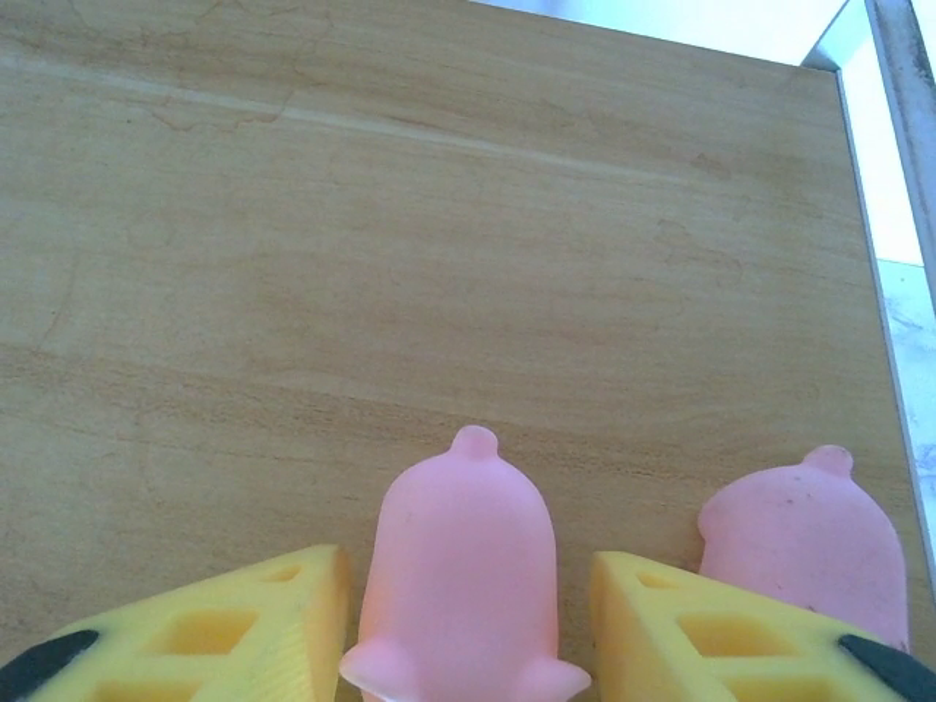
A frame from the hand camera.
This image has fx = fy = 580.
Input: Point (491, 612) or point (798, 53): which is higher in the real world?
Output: It's point (491, 612).
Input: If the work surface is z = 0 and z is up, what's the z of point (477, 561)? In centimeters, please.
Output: It's 2.5 centimeters up.
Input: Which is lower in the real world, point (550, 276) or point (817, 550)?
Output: Point (550, 276) is lower.
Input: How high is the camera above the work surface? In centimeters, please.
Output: The camera is at 11.0 centimeters.
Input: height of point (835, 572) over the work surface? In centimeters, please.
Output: It's 2.6 centimeters up.
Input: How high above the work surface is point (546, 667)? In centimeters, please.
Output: Its height is 2.5 centimeters.
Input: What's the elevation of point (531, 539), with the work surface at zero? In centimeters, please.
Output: It's 2.5 centimeters up.
